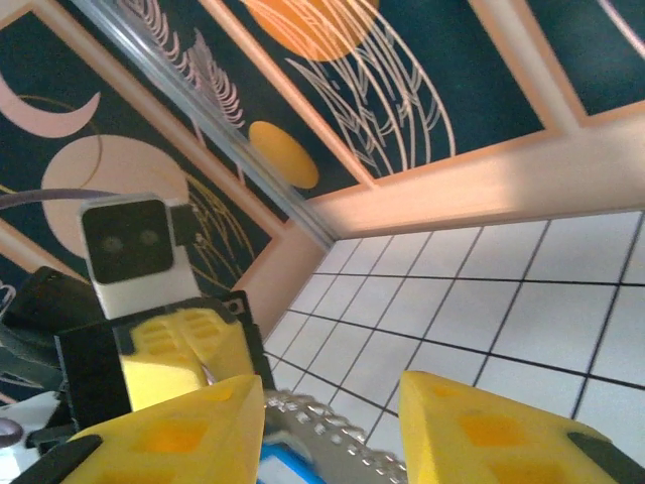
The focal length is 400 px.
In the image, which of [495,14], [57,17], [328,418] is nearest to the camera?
[328,418]

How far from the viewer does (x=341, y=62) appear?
21.07 inches

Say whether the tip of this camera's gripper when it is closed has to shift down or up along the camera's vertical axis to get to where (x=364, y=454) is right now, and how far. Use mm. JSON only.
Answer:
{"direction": "down", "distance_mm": 50}

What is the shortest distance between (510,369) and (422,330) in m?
0.140

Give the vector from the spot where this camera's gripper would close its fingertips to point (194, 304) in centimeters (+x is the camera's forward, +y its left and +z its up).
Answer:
(11.6, 7.0, 0.4)

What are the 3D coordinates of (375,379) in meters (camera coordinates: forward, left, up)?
(0.526, -0.070, -0.176)

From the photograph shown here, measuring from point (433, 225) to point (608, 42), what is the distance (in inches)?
15.46

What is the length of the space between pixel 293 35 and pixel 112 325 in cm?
48.4

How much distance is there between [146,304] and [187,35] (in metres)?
0.627

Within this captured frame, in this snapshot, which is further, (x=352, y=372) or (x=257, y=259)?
(x=257, y=259)

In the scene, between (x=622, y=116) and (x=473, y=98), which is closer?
(x=622, y=116)

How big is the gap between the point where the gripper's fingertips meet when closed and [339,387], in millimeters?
502

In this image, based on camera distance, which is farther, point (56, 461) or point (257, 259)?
point (257, 259)

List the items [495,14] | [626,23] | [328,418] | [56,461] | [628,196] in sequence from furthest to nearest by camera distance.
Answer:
1. [628,196]
2. [495,14]
3. [626,23]
4. [328,418]
5. [56,461]

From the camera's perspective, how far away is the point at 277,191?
2.965ft

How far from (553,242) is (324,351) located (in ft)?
1.226

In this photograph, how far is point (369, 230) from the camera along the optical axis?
850mm

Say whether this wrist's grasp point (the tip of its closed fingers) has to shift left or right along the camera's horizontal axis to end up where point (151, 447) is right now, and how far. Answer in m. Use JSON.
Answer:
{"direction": "left", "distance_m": 0.030}

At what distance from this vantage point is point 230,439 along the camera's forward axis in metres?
0.065

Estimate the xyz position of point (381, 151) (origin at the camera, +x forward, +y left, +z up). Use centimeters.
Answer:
(63.3, -9.4, 15.0)

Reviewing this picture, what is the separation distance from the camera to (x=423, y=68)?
47.0cm

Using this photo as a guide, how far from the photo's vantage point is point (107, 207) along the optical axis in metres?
0.198

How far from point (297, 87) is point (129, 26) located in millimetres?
390

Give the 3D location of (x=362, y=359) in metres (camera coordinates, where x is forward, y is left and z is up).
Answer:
(0.572, -0.058, -0.163)

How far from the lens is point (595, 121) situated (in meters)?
0.400

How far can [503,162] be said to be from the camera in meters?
0.509

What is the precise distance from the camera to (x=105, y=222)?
0.652 ft
